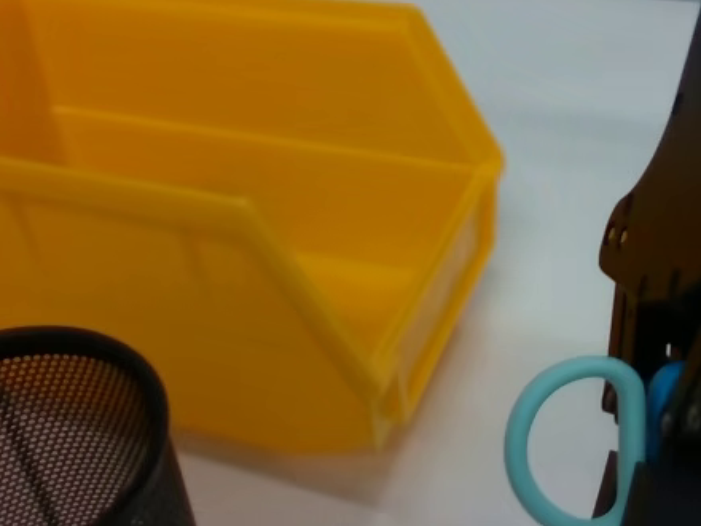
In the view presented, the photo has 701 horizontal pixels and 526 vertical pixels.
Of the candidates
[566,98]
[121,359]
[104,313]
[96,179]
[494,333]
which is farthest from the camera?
[566,98]

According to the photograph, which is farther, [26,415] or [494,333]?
[494,333]

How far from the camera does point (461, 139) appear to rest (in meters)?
0.38

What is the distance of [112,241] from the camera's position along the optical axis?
0.986ft

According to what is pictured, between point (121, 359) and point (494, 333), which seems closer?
point (121, 359)

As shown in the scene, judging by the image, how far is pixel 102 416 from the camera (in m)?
0.27

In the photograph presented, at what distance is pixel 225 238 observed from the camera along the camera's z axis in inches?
10.92

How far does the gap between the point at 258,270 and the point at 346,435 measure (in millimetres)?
71

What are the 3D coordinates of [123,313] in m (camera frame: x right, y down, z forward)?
(-0.075, 0.017, 0.323)

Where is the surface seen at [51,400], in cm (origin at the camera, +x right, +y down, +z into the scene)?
(-8.0, 3.7, 26.6)

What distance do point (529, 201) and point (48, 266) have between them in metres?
0.24

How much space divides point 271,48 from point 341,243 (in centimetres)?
9.0

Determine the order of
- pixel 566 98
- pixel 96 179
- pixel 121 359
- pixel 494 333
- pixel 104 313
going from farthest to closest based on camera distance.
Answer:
1. pixel 566 98
2. pixel 494 333
3. pixel 104 313
4. pixel 96 179
5. pixel 121 359

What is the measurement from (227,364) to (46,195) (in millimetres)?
77

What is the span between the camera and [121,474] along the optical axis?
27.9cm

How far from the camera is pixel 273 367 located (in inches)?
12.18

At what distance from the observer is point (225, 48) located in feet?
1.31

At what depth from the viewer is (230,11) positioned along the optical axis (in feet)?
1.28

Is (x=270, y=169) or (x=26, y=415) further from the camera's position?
(x=270, y=169)

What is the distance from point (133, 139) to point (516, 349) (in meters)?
0.20

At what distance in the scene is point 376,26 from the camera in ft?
1.21

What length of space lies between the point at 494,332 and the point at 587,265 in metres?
0.06

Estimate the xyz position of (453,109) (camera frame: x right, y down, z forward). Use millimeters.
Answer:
(40, -60, 378)
